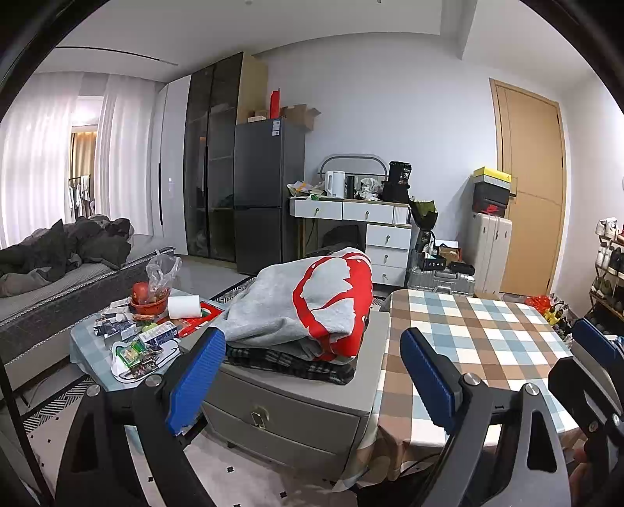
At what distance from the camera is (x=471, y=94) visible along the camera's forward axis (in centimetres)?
135.4

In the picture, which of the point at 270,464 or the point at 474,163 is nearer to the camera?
the point at 270,464

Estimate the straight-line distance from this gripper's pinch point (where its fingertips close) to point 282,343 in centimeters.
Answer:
13.8

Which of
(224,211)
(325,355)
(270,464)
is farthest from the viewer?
(224,211)

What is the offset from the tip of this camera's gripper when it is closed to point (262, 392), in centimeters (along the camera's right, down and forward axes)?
(-5.9, 12.2, 13.3)

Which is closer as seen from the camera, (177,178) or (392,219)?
(392,219)

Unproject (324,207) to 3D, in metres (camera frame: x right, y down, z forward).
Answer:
(0.101, -0.410, 1.673)

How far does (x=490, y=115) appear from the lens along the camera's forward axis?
1.344 meters

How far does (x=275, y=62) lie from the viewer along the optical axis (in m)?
1.905

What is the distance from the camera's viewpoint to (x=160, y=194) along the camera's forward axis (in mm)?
2327

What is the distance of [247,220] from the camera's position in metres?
1.963

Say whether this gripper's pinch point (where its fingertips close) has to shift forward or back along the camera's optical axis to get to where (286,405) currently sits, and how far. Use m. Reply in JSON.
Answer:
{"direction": "forward", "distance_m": 0.125}

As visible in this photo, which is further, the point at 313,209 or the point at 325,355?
the point at 313,209

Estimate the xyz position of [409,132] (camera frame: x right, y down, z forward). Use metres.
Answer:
(0.846, -1.130, 1.691)

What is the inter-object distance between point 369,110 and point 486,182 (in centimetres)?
116.3

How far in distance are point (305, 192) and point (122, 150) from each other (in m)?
2.260

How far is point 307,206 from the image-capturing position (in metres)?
1.711

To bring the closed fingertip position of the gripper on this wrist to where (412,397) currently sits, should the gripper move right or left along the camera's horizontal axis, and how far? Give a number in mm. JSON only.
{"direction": "right", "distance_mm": 158}

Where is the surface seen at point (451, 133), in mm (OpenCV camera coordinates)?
(1196, -1116, 1552)

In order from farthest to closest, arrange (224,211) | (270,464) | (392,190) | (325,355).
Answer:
(224,211) → (392,190) → (270,464) → (325,355)

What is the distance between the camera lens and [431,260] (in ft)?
4.382

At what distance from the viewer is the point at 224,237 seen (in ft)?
7.191

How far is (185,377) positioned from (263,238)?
190.6 centimetres

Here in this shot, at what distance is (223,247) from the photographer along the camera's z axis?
7.315ft

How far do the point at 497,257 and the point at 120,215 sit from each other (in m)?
3.559

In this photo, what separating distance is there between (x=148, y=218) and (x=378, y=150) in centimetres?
265.7

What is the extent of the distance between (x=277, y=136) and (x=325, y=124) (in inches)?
22.14
